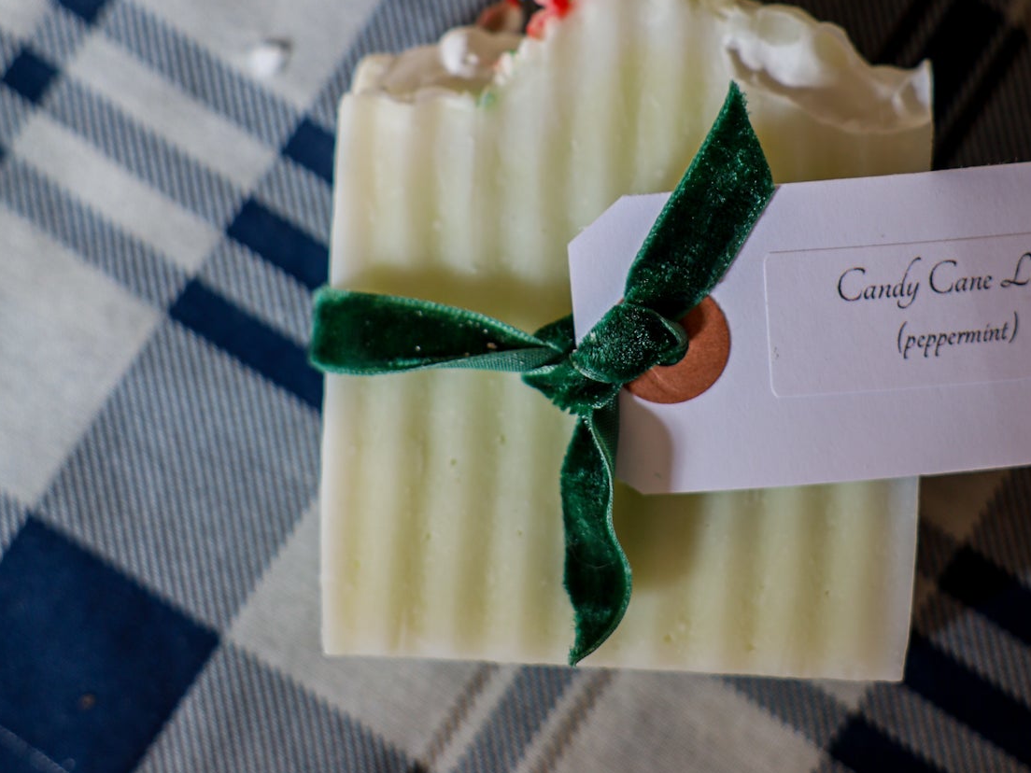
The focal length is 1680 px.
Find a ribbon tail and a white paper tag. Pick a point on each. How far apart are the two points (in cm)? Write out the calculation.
Ribbon tail: at (594, 534), depth: about 22.5 cm
White paper tag: at (921, 330), depth: about 22.7 cm
Gap in the image plane: about 5.2 cm
Depth gap = 22.7 - 22.5 = 0.2 cm
Distance = sqrt(gap in the image plane^2 + depth gap^2) = sqrt(5.2^2 + 0.2^2) = 5.2 cm
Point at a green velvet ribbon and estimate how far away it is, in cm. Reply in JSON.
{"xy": [578, 366], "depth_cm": 22.2}
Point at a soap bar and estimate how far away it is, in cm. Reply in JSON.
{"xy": [500, 249], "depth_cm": 23.8}
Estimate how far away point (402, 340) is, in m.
0.23
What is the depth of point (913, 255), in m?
0.23
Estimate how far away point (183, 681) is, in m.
0.25
